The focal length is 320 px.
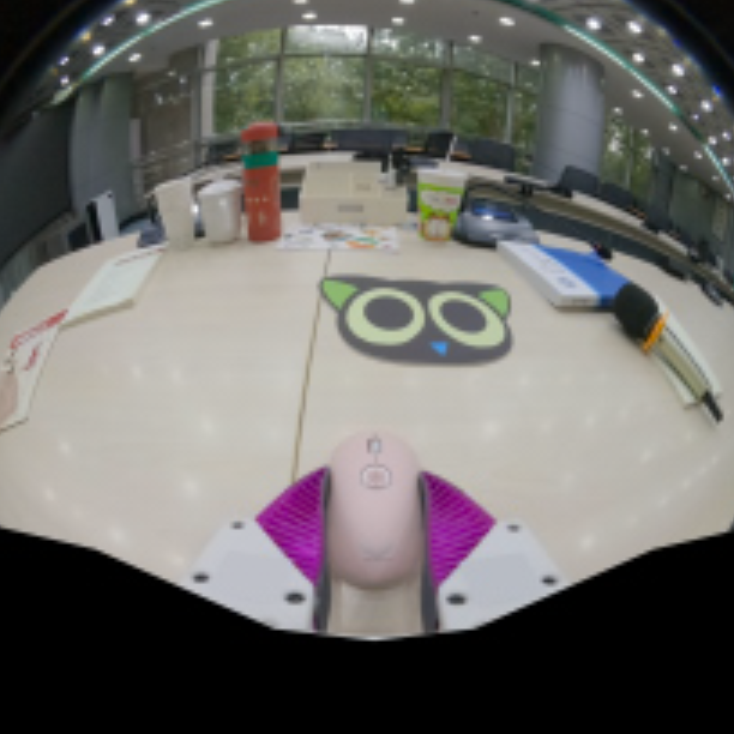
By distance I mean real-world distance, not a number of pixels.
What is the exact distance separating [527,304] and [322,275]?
0.289 meters

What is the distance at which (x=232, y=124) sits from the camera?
354.7cm

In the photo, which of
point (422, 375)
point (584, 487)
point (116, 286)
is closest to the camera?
point (584, 487)

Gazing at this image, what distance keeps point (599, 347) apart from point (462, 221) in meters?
0.369

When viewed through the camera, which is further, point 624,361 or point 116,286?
point 116,286

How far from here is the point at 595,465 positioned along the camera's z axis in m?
0.206

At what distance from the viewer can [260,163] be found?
42.0 cm

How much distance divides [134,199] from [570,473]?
6060mm

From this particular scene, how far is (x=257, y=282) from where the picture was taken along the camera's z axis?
40.4 cm

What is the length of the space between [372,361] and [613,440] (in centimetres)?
25.2

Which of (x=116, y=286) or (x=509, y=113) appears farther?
(x=509, y=113)

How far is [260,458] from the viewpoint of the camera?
0.697 ft

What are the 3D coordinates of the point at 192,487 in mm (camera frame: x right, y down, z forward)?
(-125, 87, 188)

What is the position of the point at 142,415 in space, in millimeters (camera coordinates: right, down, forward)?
(-204, 46, 228)

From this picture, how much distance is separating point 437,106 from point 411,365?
5558 mm

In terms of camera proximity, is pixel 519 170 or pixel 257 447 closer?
pixel 257 447

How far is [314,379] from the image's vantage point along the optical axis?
27.4cm

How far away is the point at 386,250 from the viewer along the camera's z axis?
1.620 ft

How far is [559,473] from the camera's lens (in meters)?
0.206

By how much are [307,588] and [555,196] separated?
2117 millimetres

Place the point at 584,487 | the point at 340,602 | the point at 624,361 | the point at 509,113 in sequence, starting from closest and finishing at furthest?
the point at 340,602
the point at 584,487
the point at 624,361
the point at 509,113

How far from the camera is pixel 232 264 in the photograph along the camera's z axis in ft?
1.472

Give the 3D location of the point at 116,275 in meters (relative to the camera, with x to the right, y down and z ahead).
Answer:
(-0.470, -0.165, 0.425)
